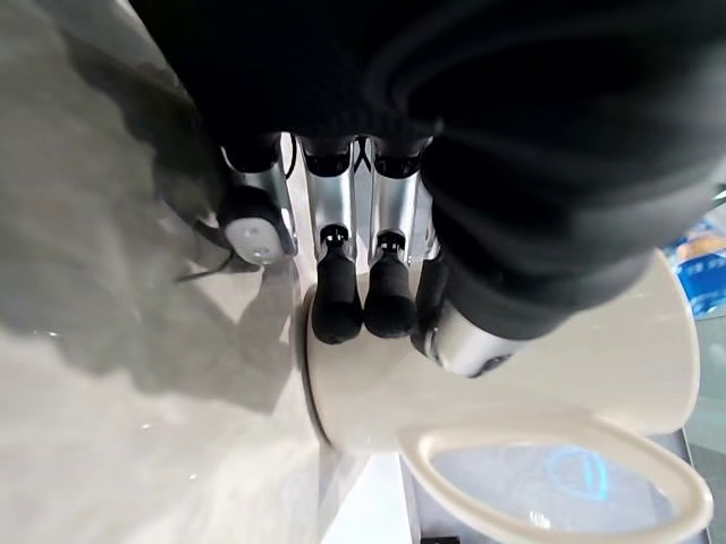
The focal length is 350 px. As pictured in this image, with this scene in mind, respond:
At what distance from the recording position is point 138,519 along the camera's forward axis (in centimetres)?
7.2

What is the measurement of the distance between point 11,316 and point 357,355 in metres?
0.113

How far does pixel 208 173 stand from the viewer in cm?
11.1

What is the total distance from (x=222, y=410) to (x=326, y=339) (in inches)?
1.52

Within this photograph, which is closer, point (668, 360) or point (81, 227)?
point (81, 227)

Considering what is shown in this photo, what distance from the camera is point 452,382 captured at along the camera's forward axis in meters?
0.145

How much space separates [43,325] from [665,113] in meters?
0.095

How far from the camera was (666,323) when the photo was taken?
13.1cm

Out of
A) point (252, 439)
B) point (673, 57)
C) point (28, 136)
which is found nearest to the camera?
point (673, 57)

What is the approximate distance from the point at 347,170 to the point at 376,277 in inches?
1.58

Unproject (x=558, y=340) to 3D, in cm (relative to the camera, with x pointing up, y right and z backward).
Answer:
(-1.8, 7.2, -13.7)

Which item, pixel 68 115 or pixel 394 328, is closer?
pixel 68 115

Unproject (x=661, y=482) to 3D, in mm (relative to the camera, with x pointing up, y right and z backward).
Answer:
(-69, 107, -131)

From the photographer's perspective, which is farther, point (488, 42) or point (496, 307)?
point (496, 307)

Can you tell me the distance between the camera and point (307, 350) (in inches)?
6.38

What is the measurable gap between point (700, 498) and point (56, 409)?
18.5 centimetres

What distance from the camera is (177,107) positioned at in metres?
0.099

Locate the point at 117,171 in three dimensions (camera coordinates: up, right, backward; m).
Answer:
(0.027, -0.056, -0.077)

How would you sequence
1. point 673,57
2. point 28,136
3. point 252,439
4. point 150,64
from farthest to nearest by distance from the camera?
point 252,439
point 150,64
point 28,136
point 673,57

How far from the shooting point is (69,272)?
0.065 metres

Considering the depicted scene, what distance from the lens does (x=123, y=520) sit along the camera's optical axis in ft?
0.227

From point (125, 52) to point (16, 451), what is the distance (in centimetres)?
8.7

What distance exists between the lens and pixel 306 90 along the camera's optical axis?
0.213 feet
